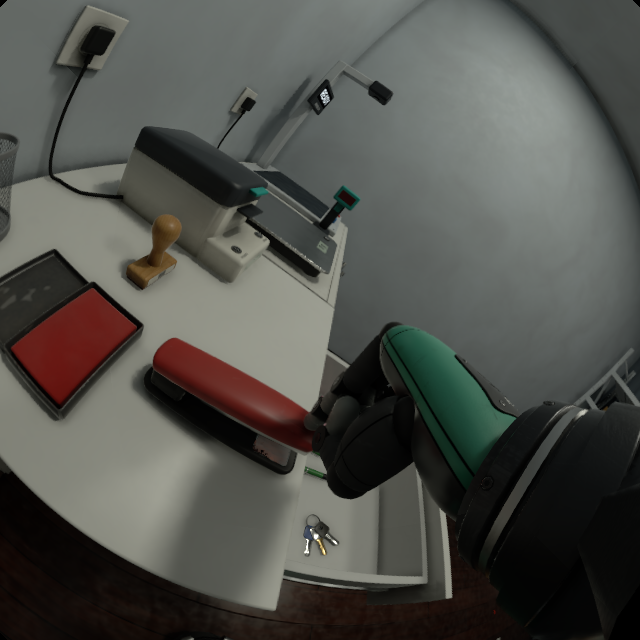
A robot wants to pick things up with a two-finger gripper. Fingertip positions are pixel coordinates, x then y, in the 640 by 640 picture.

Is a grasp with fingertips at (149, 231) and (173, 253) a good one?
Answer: Yes

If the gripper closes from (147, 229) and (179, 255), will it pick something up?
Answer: Yes

